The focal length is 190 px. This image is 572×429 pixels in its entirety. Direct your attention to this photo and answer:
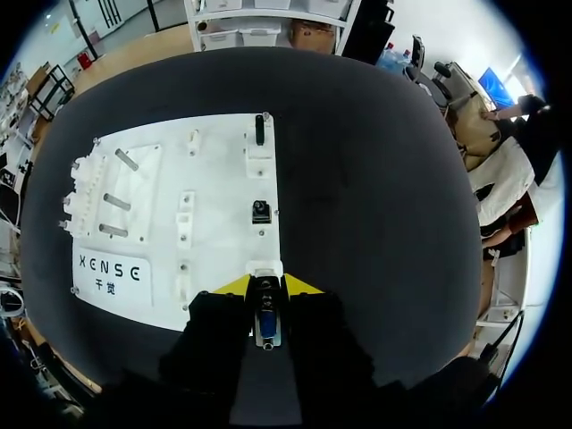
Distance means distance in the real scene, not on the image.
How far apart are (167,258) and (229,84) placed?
259mm

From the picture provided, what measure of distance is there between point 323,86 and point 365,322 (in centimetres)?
34.6

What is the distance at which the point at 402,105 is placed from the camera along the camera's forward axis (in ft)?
0.91

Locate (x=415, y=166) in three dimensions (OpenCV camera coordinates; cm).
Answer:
(22.1, -6.7, 23.5)

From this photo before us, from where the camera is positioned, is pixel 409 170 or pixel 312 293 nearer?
pixel 312 293

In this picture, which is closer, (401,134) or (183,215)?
(183,215)

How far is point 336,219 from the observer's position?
0.655 feet

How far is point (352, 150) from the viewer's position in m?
0.23

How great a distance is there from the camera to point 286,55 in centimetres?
27.9

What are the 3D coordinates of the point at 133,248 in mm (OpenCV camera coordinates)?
(-157, 44, 163)

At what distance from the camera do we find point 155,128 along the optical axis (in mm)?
204

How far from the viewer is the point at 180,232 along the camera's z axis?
0.566 ft

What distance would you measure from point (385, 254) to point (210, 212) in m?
0.20

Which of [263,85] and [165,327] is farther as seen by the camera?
[263,85]

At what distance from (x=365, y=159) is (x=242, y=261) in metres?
0.20

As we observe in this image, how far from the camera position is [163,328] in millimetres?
147

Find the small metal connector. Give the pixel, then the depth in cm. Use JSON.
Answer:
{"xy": [267, 323], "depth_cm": 9.2}

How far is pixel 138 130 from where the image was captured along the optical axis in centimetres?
20.1
